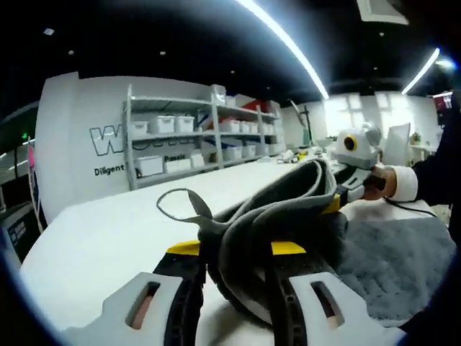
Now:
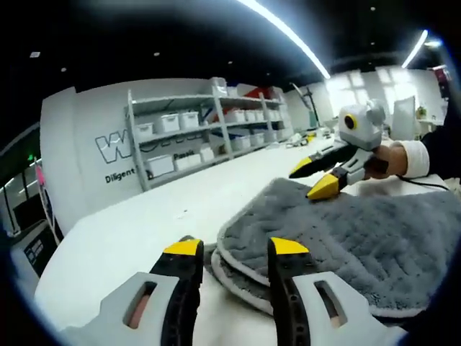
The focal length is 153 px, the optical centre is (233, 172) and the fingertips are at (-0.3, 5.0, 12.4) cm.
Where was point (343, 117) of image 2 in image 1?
[343, 137]
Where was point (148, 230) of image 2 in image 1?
[135, 230]
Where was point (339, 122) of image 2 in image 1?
[338, 142]
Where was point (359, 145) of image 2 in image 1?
[357, 165]
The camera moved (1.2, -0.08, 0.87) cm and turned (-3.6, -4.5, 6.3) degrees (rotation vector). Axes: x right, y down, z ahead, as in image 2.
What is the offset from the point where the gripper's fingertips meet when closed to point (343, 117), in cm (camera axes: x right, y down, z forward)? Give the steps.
Same point in image 1: (343, 137)
Lens distortion: too large to triangulate
Depth ≈ 19.2 cm
Right of the camera ≈ 18.1 cm
Down from the camera ≈ -9.2 cm
Offset = (right, down, depth) − fingertips = (18.1, -9.2, 19.2) − (-0.3, 5.0, 12.4) = (18.4, -14.2, 6.8) cm
Between the fingers? no
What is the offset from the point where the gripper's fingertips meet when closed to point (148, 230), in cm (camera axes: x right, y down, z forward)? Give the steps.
Same point in image 1: (135, 230)
Lens distortion: too large to triangulate
Depth ≈ 28.9 cm
Right of the camera ≈ -19.2 cm
Down from the camera ≈ 12.9 cm
Offset = (right, down, depth) − fingertips = (-19.2, 12.9, 28.9) − (-0.3, 5.0, 12.4) = (-18.9, 7.9, 16.5) cm
Between the fingers? no
